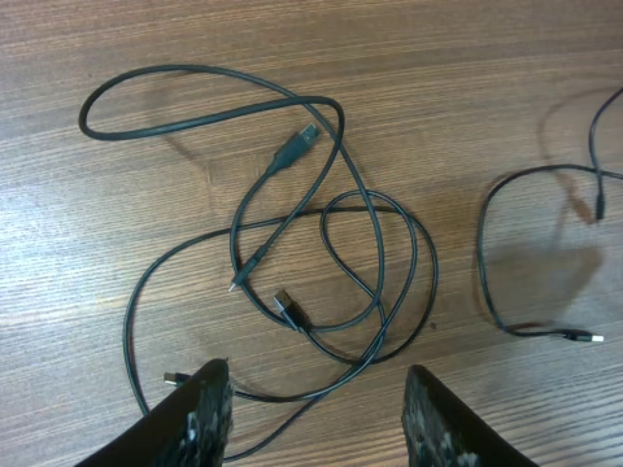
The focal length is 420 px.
How far from the camera would you say the spot at 81,215 is? I need it in cm. Answer: 30.5 centimeters
How far from the camera would you say the spot at 232,57 is? I need it in cm. Answer: 32.4 centimeters
How far from the camera would you say the spot at 107,218 is? I need it in cm. Answer: 30.7 centimeters
How far from the camera would you say the spot at 86,378 is? I need it in cm. Answer: 29.9 centimeters
